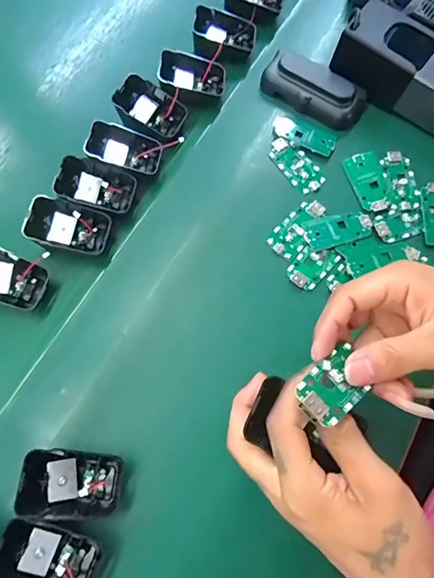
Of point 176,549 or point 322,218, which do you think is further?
point 322,218

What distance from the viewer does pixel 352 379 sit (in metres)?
0.241

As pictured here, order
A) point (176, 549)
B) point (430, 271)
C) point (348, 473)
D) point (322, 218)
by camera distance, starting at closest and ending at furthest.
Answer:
point (348, 473) → point (430, 271) → point (176, 549) → point (322, 218)

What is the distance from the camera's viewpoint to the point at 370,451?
0.228m

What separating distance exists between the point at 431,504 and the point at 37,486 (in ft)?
1.127

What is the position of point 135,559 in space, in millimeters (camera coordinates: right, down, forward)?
(-62, 206, 313)

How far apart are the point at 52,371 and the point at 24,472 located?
83 mm

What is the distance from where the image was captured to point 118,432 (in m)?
0.353

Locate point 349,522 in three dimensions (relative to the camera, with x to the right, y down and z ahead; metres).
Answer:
(0.068, 0.119, 0.210)

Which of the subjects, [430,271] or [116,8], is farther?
[116,8]

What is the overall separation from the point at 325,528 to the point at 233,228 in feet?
0.858

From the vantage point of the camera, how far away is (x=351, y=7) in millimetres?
466

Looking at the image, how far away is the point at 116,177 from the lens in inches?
15.55

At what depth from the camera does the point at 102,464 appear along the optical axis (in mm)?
314

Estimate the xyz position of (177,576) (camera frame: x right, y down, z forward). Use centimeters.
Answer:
(-3.1, 22.2, 31.8)

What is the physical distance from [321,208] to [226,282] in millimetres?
116

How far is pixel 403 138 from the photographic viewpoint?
42.0 centimetres

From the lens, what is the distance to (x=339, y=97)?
0.411 metres

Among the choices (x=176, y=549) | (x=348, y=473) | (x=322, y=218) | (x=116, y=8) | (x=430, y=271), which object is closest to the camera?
(x=348, y=473)

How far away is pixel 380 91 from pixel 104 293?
34.2 cm

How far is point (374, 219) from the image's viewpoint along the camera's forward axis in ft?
1.289

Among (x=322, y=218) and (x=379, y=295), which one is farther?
(x=322, y=218)

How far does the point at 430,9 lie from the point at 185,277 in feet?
1.184
